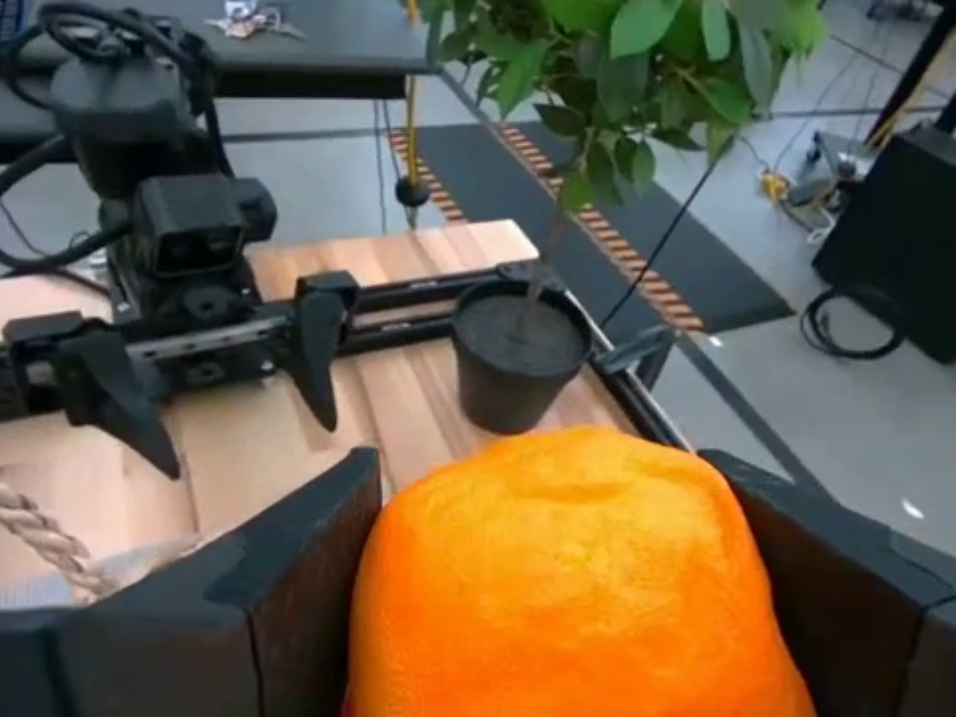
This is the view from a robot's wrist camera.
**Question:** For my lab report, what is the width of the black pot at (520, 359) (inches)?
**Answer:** 4.4 in.

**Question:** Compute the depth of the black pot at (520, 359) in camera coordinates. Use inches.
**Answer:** 20.7 in.

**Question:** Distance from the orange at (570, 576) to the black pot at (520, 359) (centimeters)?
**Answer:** 45.6 cm.

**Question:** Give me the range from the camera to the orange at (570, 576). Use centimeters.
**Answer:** 7.3 cm.

